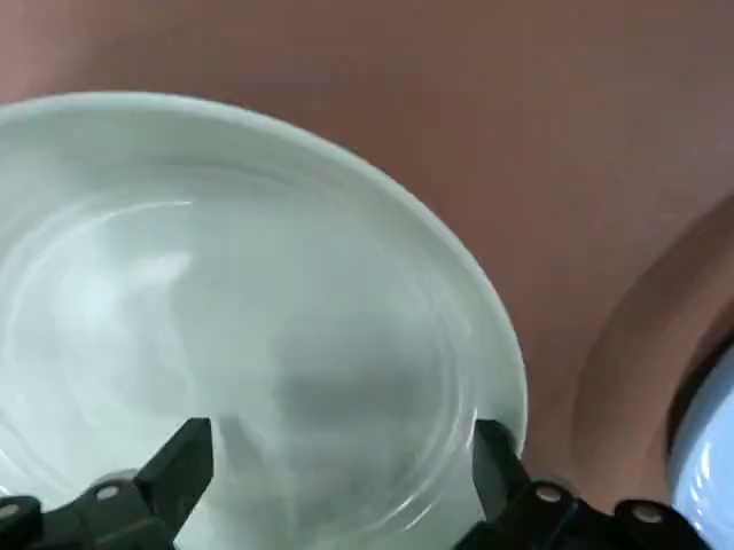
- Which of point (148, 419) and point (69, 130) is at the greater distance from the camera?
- Point (148, 419)
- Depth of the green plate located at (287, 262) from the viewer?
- Approximately 5.3in
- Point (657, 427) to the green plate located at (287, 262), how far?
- Approximately 6.0in
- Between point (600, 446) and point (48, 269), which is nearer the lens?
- Point (48, 269)
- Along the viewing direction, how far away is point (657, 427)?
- Approximately 6.6in
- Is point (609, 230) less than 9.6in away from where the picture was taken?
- Yes
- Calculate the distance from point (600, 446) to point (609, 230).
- Approximately 3.6in
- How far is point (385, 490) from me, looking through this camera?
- Approximately 6.4in
